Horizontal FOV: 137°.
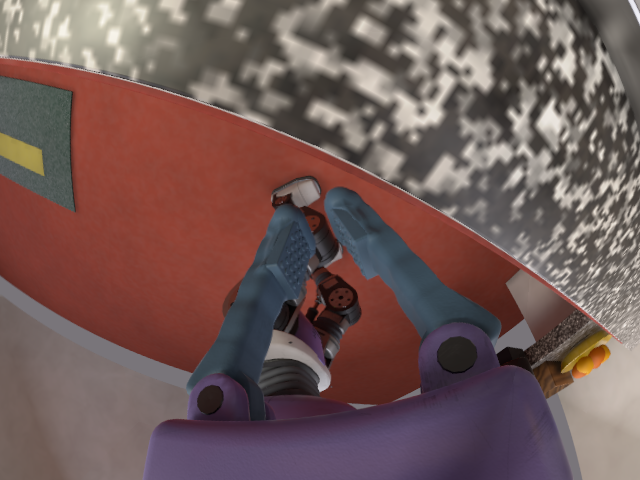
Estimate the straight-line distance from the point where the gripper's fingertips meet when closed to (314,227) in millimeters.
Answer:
594

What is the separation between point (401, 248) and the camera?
3.42 inches

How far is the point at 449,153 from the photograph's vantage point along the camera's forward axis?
0.192 feet

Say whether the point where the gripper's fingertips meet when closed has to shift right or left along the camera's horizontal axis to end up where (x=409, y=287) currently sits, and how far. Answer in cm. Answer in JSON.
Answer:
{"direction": "right", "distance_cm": 2.6}

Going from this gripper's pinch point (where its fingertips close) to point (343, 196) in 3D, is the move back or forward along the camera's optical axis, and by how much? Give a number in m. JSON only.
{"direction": "back", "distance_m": 0.019}

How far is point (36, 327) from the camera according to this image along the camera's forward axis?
200.3cm

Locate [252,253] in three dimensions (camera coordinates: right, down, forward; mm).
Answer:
(-331, 66, 1286)

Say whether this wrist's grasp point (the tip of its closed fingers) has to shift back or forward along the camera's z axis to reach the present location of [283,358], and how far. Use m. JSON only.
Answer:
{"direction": "forward", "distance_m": 0.456}

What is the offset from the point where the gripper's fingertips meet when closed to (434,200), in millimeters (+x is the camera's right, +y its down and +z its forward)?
(31, 0, -68)

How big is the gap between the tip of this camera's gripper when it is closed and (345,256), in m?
1.18

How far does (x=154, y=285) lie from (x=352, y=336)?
4.506 ft

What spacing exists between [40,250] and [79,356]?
1.92 meters

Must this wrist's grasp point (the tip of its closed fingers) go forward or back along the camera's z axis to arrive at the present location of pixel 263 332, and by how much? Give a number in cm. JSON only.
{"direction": "back", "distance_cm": 4.4}

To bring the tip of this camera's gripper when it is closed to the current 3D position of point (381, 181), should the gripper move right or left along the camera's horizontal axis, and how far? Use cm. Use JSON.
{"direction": "right", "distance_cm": 2.8}

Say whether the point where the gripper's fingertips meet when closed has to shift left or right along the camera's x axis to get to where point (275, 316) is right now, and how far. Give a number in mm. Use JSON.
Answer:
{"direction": "left", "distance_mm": 17}

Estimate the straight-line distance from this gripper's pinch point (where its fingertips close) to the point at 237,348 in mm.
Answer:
78

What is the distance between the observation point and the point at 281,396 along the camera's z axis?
472 mm

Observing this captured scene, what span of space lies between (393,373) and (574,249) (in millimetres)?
2630

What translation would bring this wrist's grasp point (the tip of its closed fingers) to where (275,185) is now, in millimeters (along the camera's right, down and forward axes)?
(-179, -209, 920)

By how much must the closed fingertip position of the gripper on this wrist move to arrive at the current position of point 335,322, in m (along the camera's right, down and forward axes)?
(0.054, 0.298, 0.769)
